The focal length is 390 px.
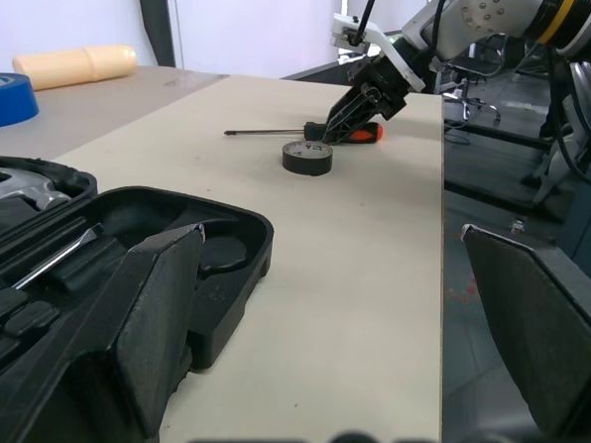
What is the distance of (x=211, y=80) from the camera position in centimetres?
70.3

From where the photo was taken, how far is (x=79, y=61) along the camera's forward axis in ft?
2.12

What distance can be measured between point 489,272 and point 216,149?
0.37m

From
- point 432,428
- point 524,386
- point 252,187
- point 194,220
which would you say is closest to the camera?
point 524,386

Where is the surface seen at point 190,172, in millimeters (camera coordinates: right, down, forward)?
(-98, -46, 370)

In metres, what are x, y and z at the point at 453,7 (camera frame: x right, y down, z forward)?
(0.143, -0.194, 0.347)

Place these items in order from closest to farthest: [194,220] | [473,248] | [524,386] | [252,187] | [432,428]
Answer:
1. [524,386]
2. [473,248]
3. [432,428]
4. [194,220]
5. [252,187]

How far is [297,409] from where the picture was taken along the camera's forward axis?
17.0 cm

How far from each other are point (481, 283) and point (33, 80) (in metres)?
0.71

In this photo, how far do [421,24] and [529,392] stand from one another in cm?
38.6

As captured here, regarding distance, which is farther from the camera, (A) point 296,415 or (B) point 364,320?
(B) point 364,320

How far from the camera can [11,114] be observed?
485 millimetres

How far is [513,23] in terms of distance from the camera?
0.33 metres

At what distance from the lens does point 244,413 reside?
168mm

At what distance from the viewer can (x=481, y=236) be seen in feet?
0.31

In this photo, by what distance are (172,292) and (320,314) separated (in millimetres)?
148

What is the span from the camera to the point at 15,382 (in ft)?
0.51

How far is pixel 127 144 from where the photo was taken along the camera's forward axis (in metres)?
0.43

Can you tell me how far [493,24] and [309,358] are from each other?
0.33 m

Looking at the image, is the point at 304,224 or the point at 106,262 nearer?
the point at 106,262

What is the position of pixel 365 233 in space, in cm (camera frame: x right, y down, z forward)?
(5.2, 0.9, 29.0)

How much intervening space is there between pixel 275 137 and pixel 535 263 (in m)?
0.40

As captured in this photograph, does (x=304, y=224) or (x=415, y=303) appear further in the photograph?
(x=304, y=224)
